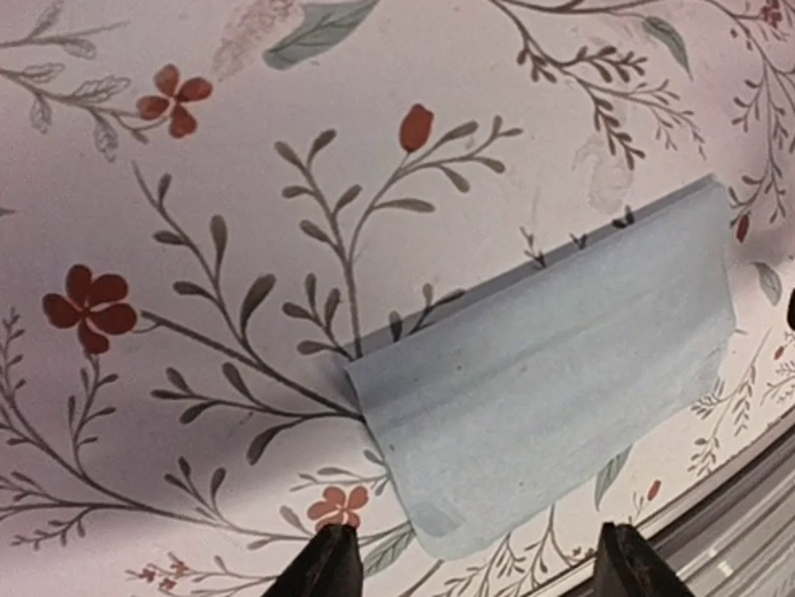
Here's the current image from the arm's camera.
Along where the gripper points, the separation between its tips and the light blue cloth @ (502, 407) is 5.5 cm.
